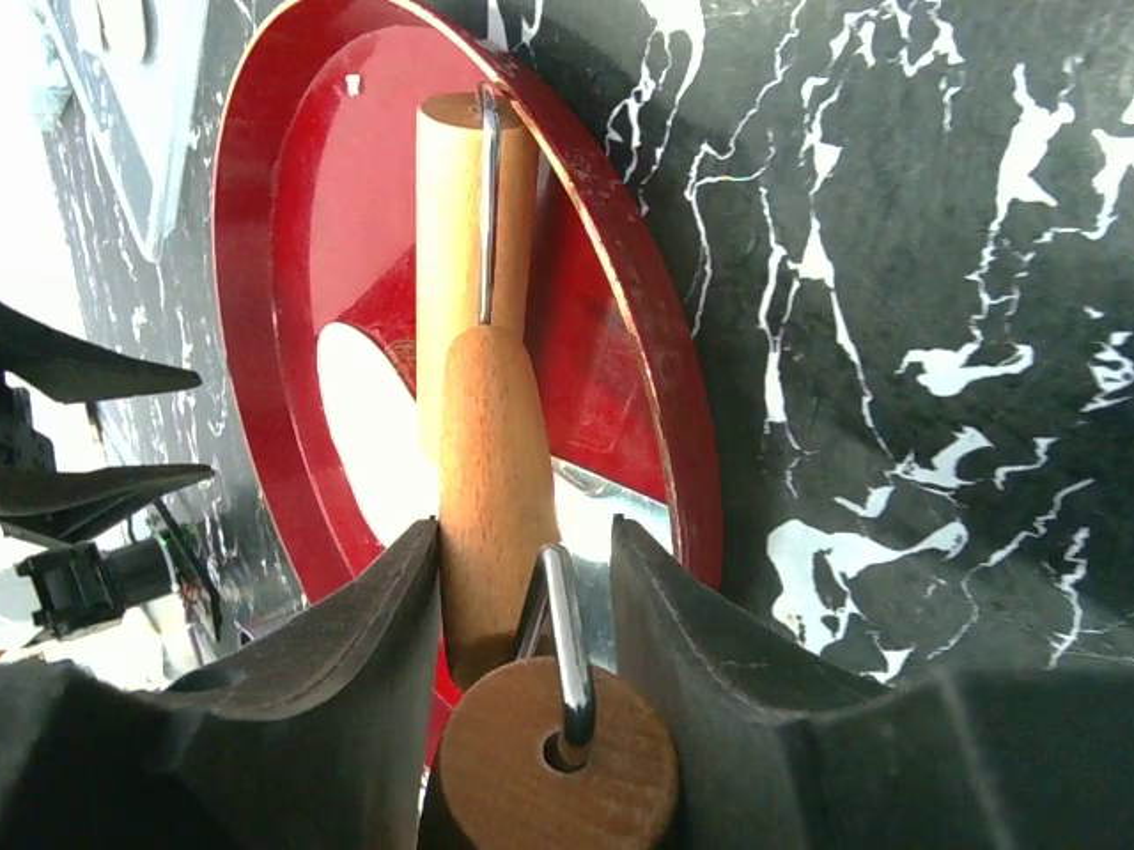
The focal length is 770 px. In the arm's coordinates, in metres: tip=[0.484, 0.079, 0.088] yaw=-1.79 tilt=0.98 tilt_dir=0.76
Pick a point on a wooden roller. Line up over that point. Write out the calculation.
Wooden roller: at (477, 379)
Spot straight below the gripper: (687, 448)
Error right in the picture: about -0.024 m
Error up in the picture: about 0.020 m
Picture right, in the arm's axes = (cos(yaw), sin(yaw)) = (cos(-1.79), sin(-1.79)) = (-0.217, -0.976)
Picture up, in the arm's axes = (-sin(yaw), cos(yaw)) = (0.976, -0.217)
Move = error right * picture right + error up * picture up = -0.024 * (-0.217, -0.976) + 0.020 * (0.976, -0.217) = (0.025, 0.019) m
New position = tip + move = (0.484, 0.079) + (0.025, 0.019) = (0.509, 0.098) m
Length of the move = sqrt(0.025^2 + 0.019^2) = 0.031 m
Already lined up (within 0.02 m)? 0.031 >= 0.02, so no
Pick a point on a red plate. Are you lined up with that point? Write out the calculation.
Red plate: at (351, 61)
Spot straight below the gripper: (687, 448)
Error right in the picture: about -0.168 m
Error up in the picture: about 0.093 m
Picture right, in the arm's axes = (cos(yaw), sin(yaw)) = (cos(-1.79), sin(-1.79)) = (-0.217, -0.976)
Picture up, in the arm's axes = (-sin(yaw), cos(yaw)) = (0.976, -0.217)
Move = error right * picture right + error up * picture up = -0.168 * (-0.217, -0.976) + 0.093 * (0.976, -0.217) = (0.127, 0.144) m
New position = tip + move = (0.484, 0.079) + (0.127, 0.144) = (0.611, 0.223) m
Length of the move = sqrt(0.127^2 + 0.144^2) = 0.192 m
Lined up (within 0.02 m)? 0.192 >= 0.02, so no
